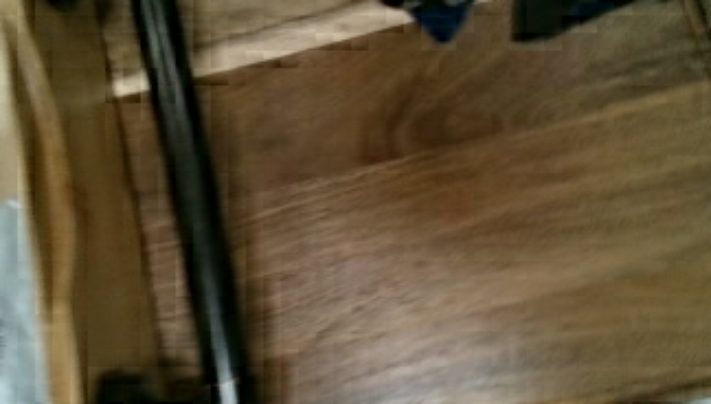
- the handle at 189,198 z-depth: 29.2 centimetres
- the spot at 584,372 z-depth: 33.1 centimetres
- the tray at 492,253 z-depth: 34.4 centimetres
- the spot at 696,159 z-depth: 34.3 centimetres
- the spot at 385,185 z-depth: 35.7 centimetres
